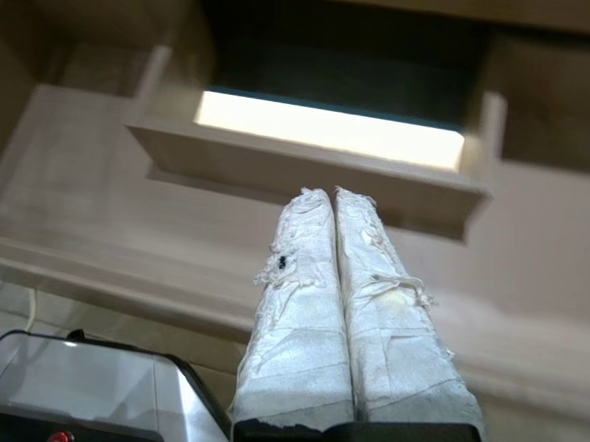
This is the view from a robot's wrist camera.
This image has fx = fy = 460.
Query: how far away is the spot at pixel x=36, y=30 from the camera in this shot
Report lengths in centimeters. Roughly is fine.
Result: 70 centimeters
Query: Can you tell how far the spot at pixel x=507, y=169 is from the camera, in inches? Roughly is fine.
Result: 24 inches
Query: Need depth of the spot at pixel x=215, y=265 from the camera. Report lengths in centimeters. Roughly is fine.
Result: 59 centimeters
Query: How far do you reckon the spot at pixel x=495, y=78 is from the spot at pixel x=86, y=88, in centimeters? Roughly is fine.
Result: 57 centimeters
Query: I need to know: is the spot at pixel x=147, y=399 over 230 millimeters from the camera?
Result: yep
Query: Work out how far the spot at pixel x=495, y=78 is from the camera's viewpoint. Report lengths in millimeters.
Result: 525 millimeters
